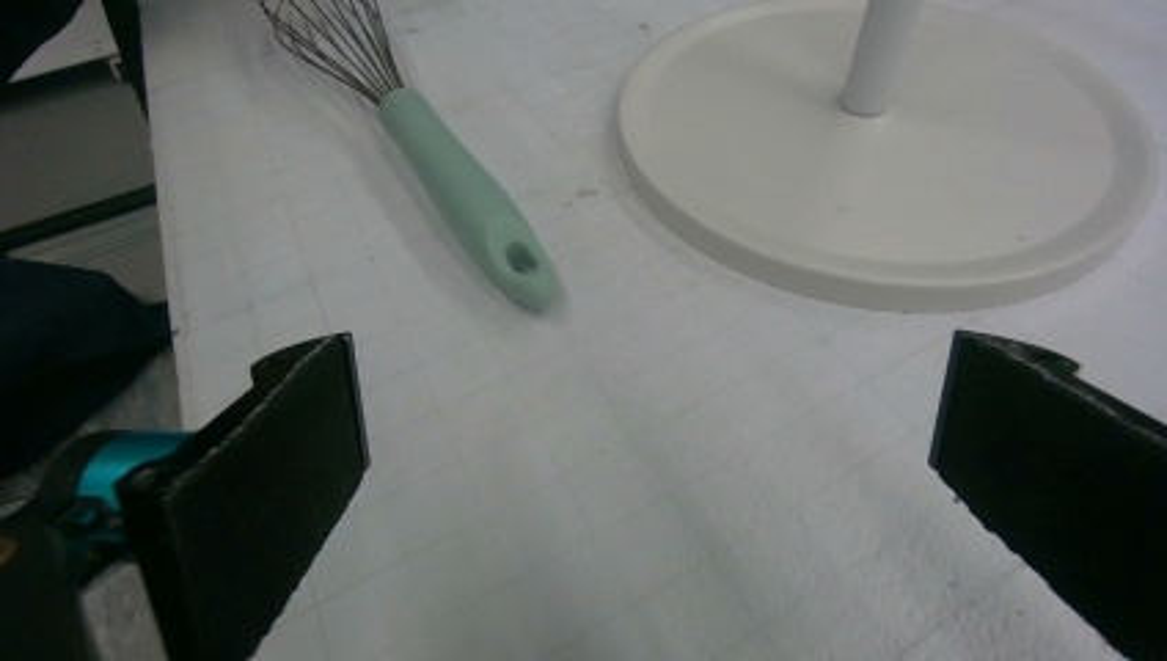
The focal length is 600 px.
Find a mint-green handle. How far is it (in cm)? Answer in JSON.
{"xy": [474, 205], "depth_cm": 21.2}
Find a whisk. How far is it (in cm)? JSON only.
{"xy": [328, 31], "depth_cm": 35.4}
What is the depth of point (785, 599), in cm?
14.5
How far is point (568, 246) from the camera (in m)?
0.226
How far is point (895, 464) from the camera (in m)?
0.164
